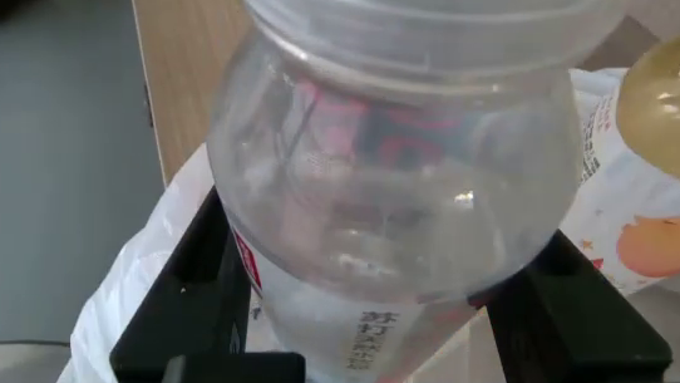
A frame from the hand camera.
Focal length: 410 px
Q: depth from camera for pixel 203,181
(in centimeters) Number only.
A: 17.1
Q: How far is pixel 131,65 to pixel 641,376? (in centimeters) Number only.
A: 149.8
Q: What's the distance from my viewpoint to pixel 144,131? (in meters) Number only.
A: 1.155
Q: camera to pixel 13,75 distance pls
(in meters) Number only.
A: 1.226
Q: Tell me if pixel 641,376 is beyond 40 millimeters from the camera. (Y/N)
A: Y.
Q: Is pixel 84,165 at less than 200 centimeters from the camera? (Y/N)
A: Y.
